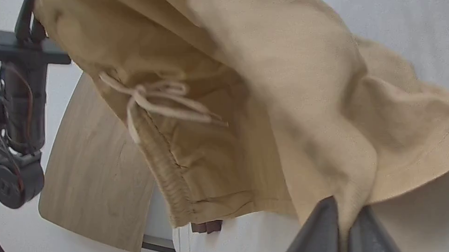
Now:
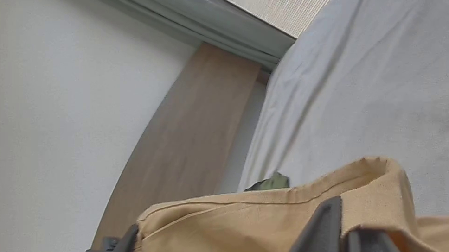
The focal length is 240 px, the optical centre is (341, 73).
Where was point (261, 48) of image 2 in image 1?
out of view
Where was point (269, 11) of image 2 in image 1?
out of view
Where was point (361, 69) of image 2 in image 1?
out of view
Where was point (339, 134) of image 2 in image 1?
out of view
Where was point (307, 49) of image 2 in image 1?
out of view
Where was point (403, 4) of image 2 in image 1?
out of view
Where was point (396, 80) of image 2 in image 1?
out of view
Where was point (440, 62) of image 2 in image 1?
out of view
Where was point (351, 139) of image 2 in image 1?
out of view
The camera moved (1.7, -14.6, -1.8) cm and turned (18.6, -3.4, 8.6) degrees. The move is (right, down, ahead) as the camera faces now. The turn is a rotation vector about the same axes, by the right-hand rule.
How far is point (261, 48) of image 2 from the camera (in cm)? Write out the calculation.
In image 1: out of view, so can't triangulate
Estimated depth ≈ 134.2 cm
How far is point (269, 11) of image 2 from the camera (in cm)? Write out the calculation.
In image 1: out of view, so can't triangulate
Estimated depth ≈ 132.7 cm
